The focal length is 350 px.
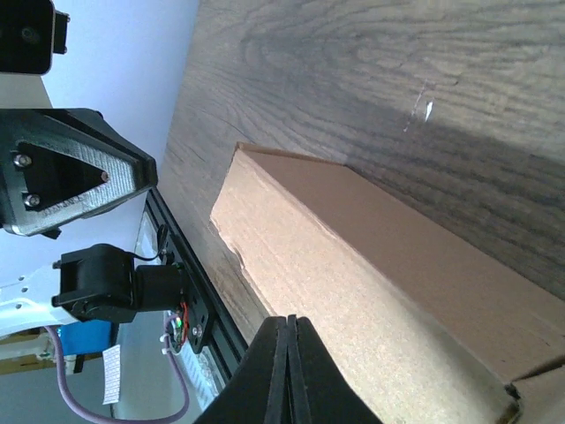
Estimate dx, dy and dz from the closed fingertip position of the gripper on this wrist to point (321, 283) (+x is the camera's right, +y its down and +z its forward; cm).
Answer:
(1.5, -0.6, 4.1)

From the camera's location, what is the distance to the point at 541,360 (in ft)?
0.314

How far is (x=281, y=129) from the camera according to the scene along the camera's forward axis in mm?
336

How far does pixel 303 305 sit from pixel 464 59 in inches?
6.44

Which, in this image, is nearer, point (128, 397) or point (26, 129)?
point (26, 129)

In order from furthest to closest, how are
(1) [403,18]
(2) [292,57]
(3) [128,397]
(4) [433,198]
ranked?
(3) [128,397] → (2) [292,57] → (1) [403,18] → (4) [433,198]

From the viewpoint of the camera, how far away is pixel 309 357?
6.7cm

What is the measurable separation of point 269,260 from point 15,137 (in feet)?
0.463

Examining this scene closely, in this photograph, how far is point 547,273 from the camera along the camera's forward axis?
0.153 meters

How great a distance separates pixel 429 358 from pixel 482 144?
5.13 inches

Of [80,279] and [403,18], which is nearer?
[403,18]

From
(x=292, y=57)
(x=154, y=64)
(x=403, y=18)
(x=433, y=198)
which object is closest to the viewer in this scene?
(x=433, y=198)

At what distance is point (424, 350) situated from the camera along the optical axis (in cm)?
9.9

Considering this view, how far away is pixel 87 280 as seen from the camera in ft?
1.294

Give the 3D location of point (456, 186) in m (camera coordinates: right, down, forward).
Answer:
(0.098, -0.014, 0.190)

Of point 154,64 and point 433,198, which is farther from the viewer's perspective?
point 154,64

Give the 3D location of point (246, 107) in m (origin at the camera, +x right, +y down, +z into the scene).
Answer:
(-0.039, -0.121, 0.399)

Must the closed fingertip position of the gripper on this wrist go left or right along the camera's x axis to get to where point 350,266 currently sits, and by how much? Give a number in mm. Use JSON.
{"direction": "right", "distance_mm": 24}

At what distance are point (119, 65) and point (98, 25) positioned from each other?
0.216 feet

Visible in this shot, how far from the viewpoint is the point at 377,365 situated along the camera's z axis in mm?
112

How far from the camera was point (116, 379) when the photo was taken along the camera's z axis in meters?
0.798

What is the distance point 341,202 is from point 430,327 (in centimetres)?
8.3

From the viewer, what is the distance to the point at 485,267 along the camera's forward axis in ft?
0.507

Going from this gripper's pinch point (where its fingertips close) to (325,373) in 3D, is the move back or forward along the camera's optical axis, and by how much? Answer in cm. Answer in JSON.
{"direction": "back", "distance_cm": 3.4}

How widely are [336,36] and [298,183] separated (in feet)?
0.554

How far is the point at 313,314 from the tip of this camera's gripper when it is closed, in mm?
44

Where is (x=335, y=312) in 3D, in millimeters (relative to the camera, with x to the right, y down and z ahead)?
(20, 37, 128)
